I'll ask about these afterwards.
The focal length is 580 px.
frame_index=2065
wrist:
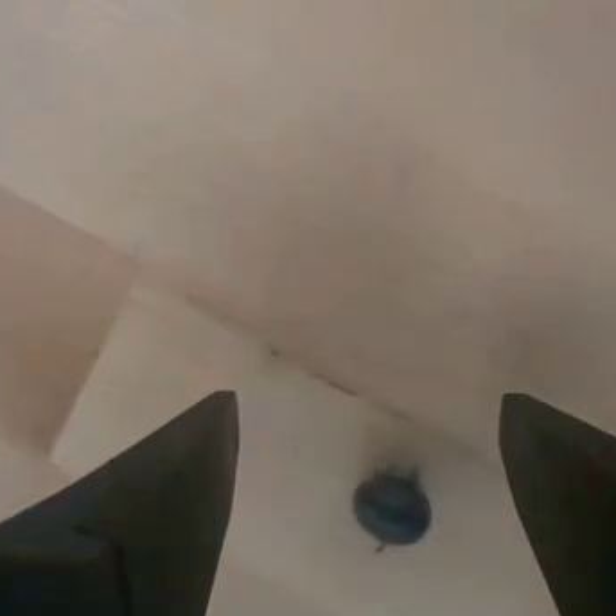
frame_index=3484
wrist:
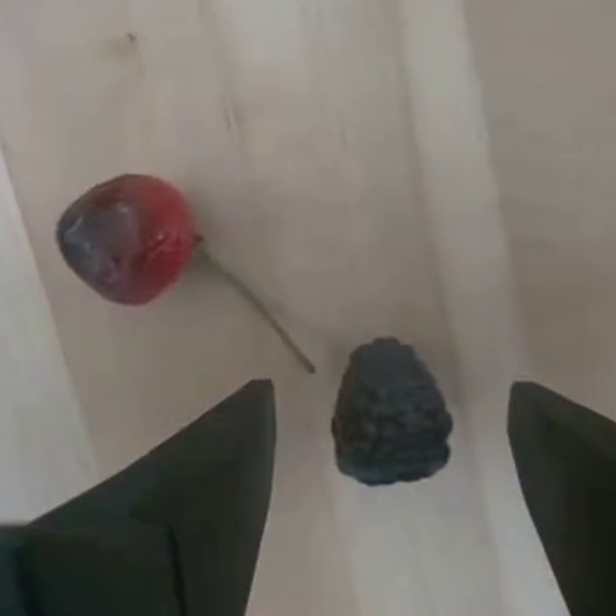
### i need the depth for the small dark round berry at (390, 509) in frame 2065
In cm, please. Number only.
11.9

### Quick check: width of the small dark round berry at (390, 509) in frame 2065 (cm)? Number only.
1.6

